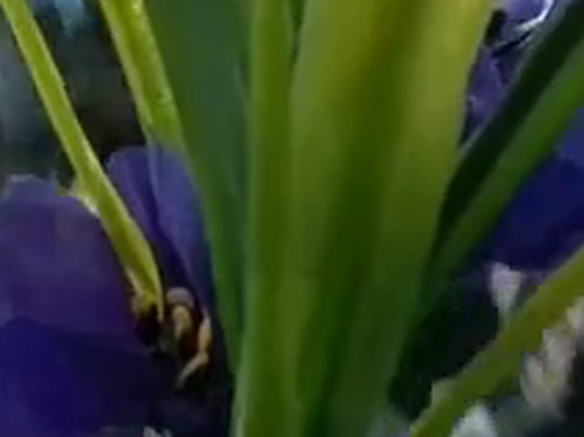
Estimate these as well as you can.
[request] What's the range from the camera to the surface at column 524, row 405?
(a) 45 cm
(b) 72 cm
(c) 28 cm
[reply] b
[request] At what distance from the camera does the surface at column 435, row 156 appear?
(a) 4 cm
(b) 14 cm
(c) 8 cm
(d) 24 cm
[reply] c
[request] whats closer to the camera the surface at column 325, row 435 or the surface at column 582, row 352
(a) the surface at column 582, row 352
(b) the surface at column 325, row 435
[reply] b
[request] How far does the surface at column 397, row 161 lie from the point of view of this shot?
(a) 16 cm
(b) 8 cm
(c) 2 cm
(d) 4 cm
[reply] b
